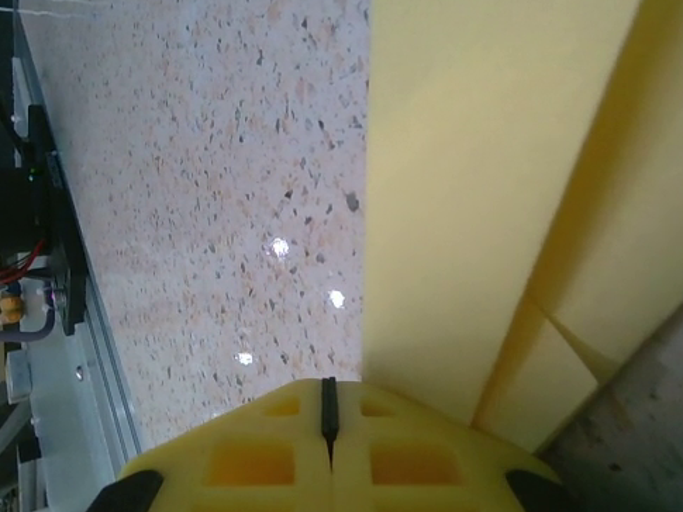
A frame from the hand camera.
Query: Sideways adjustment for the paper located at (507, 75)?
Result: Something like 1.9 cm right.
